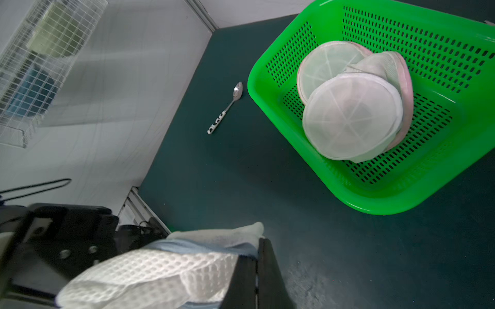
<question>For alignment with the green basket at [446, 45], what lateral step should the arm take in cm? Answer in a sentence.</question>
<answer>The side offset from the fingertips to the green basket works out to 27.7 cm to the right.</answer>
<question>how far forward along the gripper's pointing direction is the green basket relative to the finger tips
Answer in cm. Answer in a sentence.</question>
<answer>The axial distance from the jaws to the green basket is 22.8 cm.</answer>
